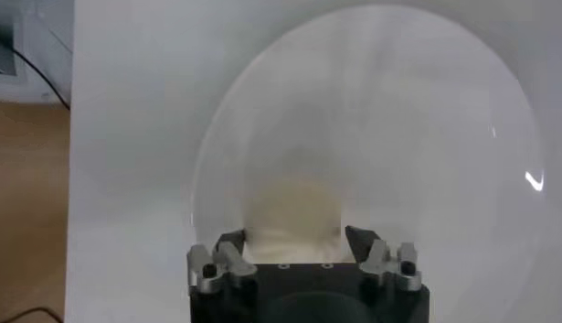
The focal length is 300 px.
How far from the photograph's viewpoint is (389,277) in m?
0.156

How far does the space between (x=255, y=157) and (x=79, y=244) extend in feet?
0.480

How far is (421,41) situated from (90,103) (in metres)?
0.255

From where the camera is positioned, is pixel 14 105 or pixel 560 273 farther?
pixel 14 105

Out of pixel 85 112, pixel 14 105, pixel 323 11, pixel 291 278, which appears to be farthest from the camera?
pixel 14 105

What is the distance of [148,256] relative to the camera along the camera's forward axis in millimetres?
232

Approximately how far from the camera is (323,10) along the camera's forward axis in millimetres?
245

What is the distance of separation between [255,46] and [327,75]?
6.1 cm

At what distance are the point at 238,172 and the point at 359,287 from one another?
0.120m

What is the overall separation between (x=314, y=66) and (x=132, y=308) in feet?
0.770

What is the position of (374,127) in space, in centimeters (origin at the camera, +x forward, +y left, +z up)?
(25.5, -7.9, 2.9)

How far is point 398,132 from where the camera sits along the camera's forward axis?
0.259 metres

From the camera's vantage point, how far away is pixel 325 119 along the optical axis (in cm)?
24.5

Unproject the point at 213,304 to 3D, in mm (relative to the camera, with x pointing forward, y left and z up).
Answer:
(135, 31, -64)

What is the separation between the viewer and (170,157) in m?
0.230

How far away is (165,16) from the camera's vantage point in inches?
8.77

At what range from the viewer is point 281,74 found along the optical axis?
22.1 cm

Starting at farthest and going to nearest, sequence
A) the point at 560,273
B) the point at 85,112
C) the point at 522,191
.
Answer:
1. the point at 560,273
2. the point at 522,191
3. the point at 85,112

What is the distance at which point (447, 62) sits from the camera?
0.246 m

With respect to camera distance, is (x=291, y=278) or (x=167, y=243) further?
(x=167, y=243)

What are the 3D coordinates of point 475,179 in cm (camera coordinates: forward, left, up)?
(27.4, -18.0, -1.7)

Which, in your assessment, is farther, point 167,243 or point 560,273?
point 560,273

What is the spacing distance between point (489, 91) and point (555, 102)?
104 millimetres
